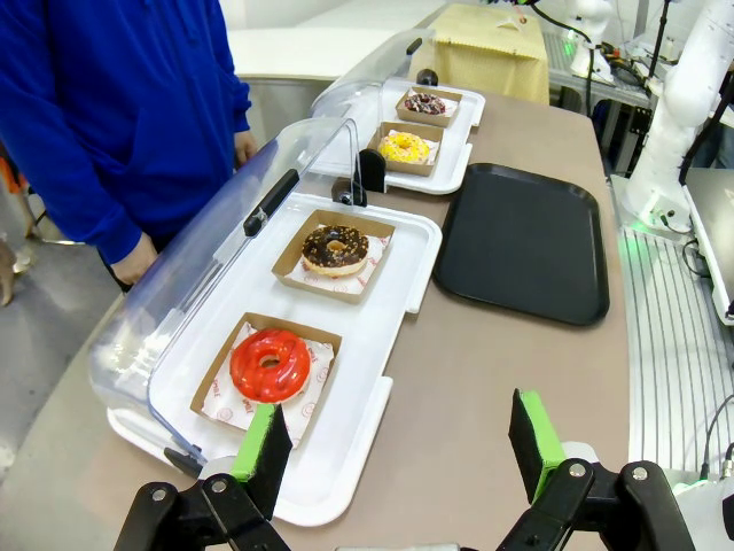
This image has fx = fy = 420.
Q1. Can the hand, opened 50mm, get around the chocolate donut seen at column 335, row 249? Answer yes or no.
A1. No

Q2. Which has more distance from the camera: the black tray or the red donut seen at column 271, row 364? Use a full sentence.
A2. Between the black tray and the red donut seen at column 271, row 364, the one that lies farther from the camera is the black tray.

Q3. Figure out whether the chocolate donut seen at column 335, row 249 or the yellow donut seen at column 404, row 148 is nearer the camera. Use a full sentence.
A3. Of the yellow donut seen at column 404, row 148 and the chocolate donut seen at column 335, row 249, the camera is closer to the chocolate donut.

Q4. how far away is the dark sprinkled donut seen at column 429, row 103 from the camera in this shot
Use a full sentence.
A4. The z-distance from the camera to the dark sprinkled donut seen at column 429, row 103 is 882mm.

